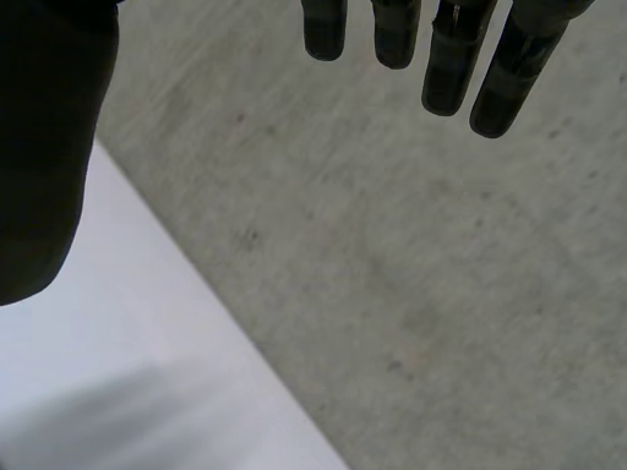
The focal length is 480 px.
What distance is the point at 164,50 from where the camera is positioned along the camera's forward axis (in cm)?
57.2

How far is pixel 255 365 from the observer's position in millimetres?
497

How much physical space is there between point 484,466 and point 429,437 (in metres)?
0.06

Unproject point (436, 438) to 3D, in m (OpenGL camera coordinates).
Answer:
(0.122, -0.202, -0.477)

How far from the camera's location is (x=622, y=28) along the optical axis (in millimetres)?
450

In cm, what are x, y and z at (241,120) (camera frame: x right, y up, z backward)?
(-8.1, 12.9, -54.3)

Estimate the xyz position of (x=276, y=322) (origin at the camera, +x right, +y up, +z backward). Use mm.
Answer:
(-41, -95, -523)

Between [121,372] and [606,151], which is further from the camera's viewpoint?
[606,151]

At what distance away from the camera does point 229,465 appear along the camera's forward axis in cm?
36.5

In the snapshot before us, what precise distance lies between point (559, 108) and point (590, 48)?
62mm

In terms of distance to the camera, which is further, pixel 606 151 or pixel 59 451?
pixel 606 151

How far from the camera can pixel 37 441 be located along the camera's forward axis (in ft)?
0.85

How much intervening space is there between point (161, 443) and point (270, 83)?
0.38m

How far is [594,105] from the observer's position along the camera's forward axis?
0.45 m

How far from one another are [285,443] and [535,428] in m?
0.24

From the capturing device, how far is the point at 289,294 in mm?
521

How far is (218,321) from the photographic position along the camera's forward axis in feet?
1.65

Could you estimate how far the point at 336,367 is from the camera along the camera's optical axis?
1.658ft

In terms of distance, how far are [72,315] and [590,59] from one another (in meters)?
0.50

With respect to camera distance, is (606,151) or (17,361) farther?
(606,151)

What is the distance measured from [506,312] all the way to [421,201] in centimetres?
13.5
